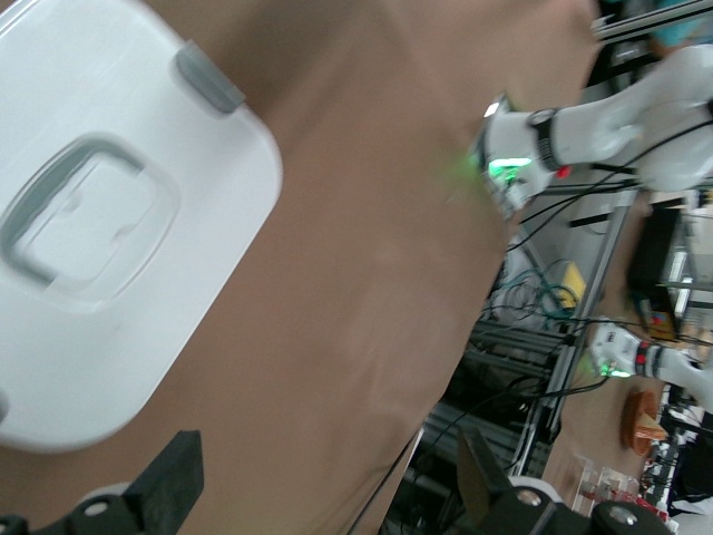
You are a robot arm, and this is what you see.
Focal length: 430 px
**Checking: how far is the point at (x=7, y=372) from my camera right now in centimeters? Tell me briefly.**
Close to 30.9cm.

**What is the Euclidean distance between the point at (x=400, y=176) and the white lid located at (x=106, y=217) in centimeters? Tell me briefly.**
It's about 53.3cm.

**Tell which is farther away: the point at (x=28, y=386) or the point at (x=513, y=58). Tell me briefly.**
The point at (x=513, y=58) is the more distant one.

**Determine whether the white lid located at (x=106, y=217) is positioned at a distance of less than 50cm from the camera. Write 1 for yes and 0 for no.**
1

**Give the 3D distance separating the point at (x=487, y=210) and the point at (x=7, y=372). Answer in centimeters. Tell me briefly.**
approx 89.9cm

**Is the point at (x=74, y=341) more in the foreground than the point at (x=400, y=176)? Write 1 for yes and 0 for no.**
1

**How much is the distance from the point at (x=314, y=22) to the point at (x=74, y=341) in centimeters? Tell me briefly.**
Looks like 54.2cm.

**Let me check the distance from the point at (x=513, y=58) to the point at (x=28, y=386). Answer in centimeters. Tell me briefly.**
Around 109.9cm, point to point.

